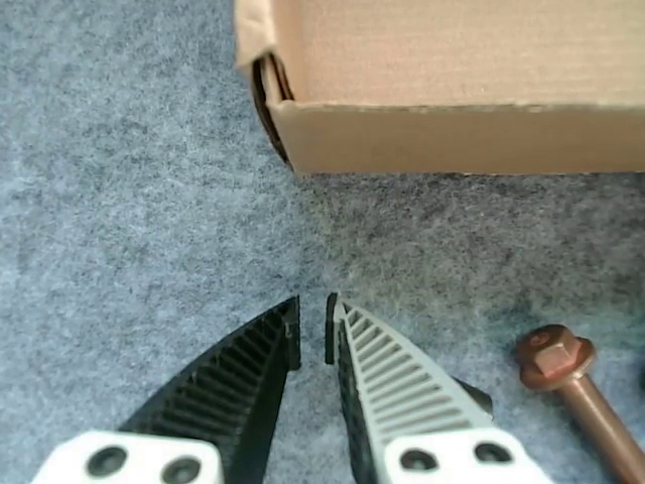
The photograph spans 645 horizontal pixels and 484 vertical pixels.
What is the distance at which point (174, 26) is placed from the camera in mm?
129

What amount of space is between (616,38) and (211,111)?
0.366 ft

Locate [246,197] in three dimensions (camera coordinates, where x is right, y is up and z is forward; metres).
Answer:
(-0.019, 0.011, 0.126)

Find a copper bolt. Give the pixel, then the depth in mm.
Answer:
(574, 378), 107 mm

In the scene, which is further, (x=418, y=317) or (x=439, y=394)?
(x=418, y=317)

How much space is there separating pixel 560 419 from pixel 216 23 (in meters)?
0.14

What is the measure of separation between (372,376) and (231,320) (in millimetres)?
47

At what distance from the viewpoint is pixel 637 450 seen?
0.11 metres

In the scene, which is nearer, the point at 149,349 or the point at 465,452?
the point at 465,452

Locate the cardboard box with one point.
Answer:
(443, 136)

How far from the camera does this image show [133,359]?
0.409ft

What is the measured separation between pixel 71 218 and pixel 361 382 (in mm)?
91

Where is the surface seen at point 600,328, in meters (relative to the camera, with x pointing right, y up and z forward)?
(0.077, -0.025, 0.125)

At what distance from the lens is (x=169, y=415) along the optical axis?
3.29 inches

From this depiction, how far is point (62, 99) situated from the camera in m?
0.13

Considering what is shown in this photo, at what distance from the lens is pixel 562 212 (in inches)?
4.98

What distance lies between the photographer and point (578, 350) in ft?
0.35

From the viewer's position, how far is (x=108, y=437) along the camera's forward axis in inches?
2.89

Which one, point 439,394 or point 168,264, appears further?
point 168,264
